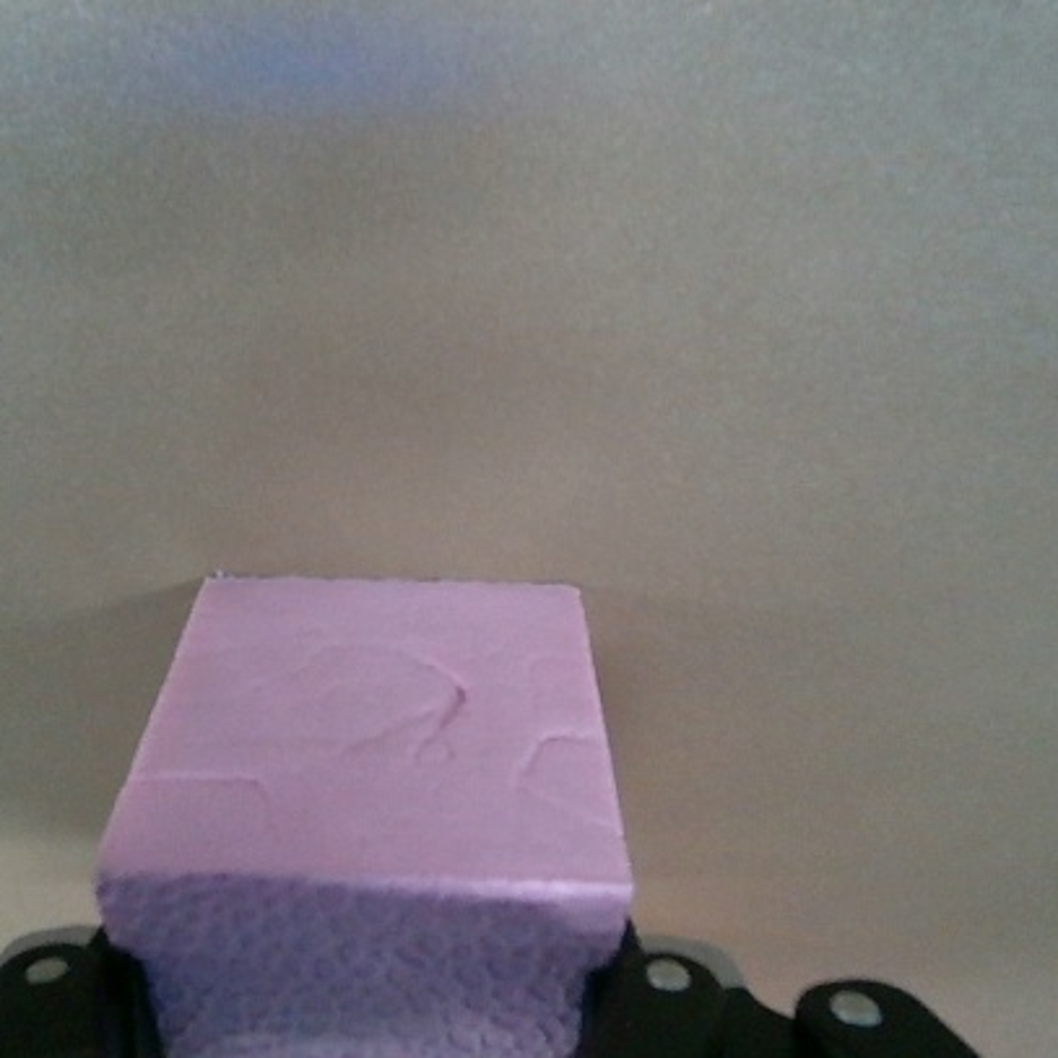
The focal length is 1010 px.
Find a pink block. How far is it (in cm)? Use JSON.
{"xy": [367, 869], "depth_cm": 10.9}
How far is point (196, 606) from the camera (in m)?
0.150
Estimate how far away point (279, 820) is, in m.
0.114
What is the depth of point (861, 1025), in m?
0.103
